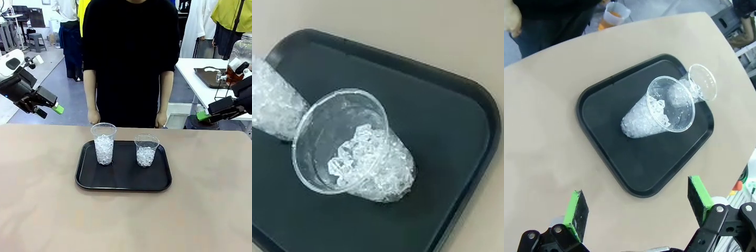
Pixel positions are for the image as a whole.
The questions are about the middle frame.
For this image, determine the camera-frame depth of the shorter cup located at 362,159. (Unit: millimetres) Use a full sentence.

The shorter cup located at 362,159 appears at a camera distance of 374 mm.

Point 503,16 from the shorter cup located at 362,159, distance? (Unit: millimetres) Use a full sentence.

Point 503,16 and the shorter cup located at 362,159 are 221 mm apart.

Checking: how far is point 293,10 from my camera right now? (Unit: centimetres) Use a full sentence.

Looking through the camera, point 293,10 is about 65.5 cm away.

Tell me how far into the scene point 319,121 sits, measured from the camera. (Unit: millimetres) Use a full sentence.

Measured from the camera, point 319,121 is 388 mm away.

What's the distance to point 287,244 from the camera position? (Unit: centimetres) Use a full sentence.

Along the camera's viewing axis, point 287,244 is 48.1 cm out.

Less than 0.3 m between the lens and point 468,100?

no

